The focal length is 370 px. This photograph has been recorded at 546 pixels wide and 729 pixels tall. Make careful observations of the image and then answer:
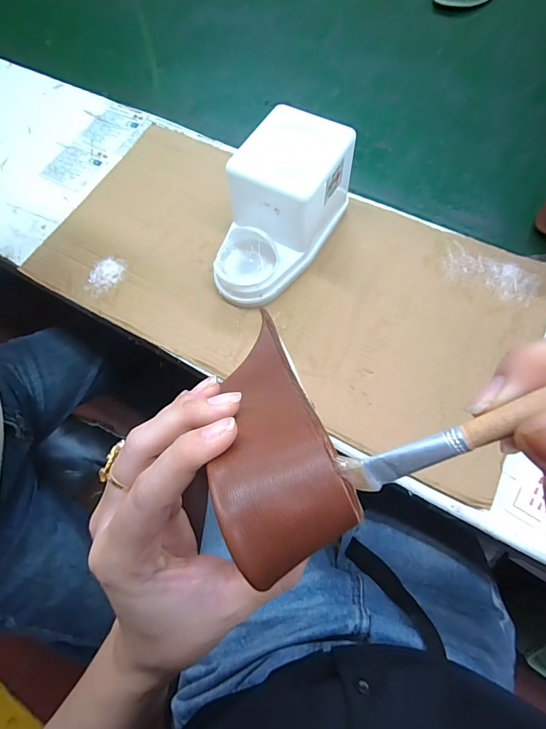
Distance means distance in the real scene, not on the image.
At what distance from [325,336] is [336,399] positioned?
7.3 cm

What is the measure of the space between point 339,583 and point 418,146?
583mm

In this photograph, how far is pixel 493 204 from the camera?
1.626 feet

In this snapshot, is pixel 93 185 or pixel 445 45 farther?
pixel 445 45

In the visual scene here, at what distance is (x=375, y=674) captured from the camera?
25.1 centimetres

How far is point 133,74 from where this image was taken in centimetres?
61.5

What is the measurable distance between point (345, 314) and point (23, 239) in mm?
420

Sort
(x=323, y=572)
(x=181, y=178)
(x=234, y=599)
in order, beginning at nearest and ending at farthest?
(x=234, y=599)
(x=323, y=572)
(x=181, y=178)

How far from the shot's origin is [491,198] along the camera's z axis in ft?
1.638

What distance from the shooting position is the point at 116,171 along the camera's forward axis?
51.4 centimetres

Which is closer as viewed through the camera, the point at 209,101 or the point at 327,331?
the point at 327,331

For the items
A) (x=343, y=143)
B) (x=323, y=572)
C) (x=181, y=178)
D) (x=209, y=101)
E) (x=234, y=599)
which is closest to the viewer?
(x=234, y=599)

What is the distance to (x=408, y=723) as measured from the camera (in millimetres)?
221

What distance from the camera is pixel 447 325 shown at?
393 mm

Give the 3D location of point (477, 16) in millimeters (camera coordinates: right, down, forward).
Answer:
(354, -604, 649)

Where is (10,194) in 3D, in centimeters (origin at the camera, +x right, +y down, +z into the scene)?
(-35.8, -23.2, 50.9)

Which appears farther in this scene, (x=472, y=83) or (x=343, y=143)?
(x=472, y=83)

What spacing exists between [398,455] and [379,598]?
375 mm

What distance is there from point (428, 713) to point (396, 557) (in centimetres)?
22.4

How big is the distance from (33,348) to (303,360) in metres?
0.490

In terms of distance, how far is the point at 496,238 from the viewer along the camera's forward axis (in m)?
0.475

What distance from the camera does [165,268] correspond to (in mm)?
446

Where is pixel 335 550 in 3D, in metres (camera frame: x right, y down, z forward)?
(0.086, 0.254, 0.510)
